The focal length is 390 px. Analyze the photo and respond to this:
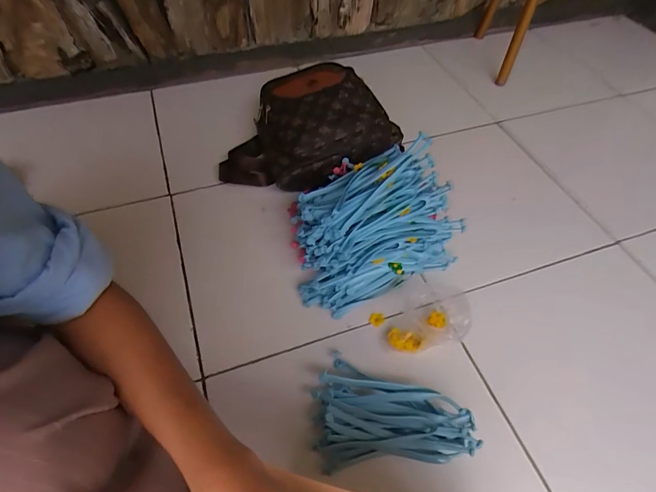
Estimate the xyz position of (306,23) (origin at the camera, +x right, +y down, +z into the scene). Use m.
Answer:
(-0.055, -0.567, 0.993)

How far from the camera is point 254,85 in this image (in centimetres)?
96.9

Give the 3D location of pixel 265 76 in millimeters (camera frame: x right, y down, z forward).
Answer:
(-158, -427, 978)

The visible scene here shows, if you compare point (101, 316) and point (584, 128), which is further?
point (584, 128)

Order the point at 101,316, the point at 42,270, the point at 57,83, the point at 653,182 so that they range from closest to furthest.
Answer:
the point at 42,270 < the point at 101,316 < the point at 57,83 < the point at 653,182

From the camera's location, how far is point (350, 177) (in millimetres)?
629

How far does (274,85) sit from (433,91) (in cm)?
59.3

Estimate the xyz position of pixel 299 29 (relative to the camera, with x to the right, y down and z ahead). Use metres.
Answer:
(-0.074, -0.564, 1.018)

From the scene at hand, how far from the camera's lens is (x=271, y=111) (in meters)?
0.756

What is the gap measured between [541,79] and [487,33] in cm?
20.9

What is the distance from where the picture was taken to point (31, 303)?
0.250 metres

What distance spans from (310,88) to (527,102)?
2.275 ft

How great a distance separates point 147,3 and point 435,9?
2.403 feet

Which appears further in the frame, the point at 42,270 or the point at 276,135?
the point at 276,135

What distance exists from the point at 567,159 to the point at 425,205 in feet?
2.660

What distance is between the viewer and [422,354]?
1.951ft

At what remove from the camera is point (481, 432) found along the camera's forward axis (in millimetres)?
552

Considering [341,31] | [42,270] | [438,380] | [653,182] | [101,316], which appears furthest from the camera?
[653,182]

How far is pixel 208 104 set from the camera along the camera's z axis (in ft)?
3.229

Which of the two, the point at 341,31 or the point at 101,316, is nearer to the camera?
the point at 101,316

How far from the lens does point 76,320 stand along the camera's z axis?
10.61 inches

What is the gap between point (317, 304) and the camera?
643mm

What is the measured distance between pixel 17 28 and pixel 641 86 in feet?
4.974
